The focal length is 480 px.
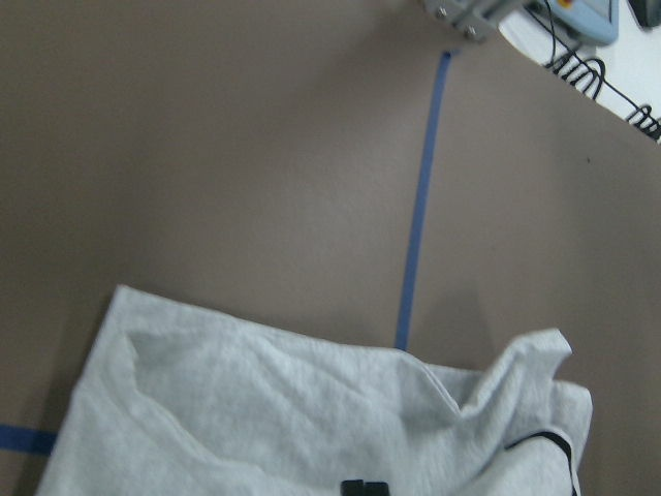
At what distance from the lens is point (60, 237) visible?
23.6cm

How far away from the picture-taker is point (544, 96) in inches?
18.05

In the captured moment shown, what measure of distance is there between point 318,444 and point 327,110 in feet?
0.707

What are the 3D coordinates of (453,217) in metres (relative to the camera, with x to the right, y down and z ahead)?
(0.093, -0.025, 0.363)

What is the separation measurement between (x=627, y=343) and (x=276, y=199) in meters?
0.343

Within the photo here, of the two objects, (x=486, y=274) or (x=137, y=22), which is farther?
(x=486, y=274)

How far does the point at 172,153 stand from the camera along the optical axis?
0.272 m

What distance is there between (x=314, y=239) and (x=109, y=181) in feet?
0.396

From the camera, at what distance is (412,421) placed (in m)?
0.303

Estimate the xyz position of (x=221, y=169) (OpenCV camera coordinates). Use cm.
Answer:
(-6.5, -4.8, 28.4)

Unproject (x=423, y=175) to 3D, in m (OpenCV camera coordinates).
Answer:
(0.070, -0.057, 0.359)

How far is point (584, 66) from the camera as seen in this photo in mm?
582

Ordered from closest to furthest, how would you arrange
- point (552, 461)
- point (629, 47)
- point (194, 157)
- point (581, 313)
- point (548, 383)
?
point (194, 157)
point (552, 461)
point (548, 383)
point (581, 313)
point (629, 47)

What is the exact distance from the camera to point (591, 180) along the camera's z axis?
0.461m

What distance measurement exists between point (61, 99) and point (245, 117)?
0.330 ft

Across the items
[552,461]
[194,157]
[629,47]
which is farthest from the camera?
[629,47]

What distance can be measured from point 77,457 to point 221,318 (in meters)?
0.091

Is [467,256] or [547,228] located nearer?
[467,256]

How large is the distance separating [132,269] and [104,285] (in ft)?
0.051

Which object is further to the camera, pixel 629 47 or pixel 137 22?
pixel 629 47

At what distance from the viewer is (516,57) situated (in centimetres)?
45.2

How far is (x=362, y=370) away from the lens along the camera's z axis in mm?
295

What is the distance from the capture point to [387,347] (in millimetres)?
309
